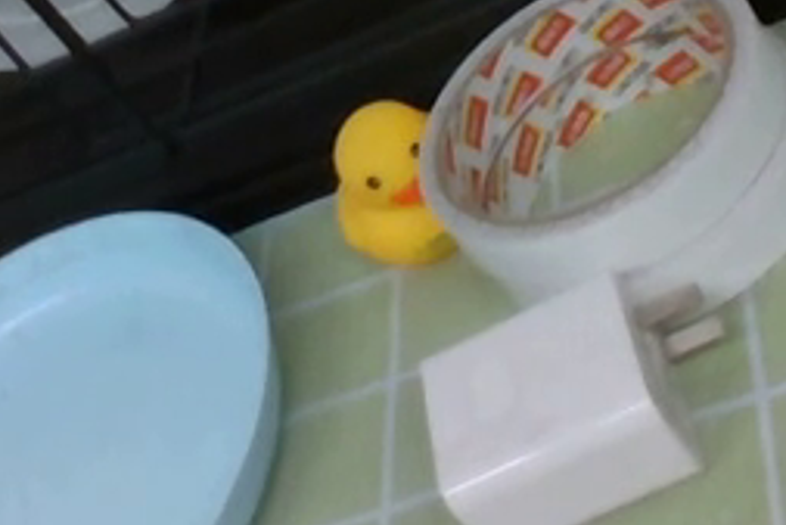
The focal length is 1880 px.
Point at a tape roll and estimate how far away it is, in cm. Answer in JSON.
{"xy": [629, 132], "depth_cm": 51.1}
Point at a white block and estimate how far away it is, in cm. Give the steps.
Pixel: (551, 411)
Opposite edges: (437, 466), (662, 368)
Apparent span = √((662 − 437)² + (466 − 368)²) = 245 px
True span ≈ 5.5 cm
Depth = focal length × true span / apparent span = 1880 × 5.5 / 245 = 42.2 cm
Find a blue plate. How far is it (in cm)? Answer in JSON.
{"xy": [20, 504], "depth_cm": 51.8}
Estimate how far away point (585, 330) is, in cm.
43.1
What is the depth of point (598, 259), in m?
0.445
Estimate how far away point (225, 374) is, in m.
0.508
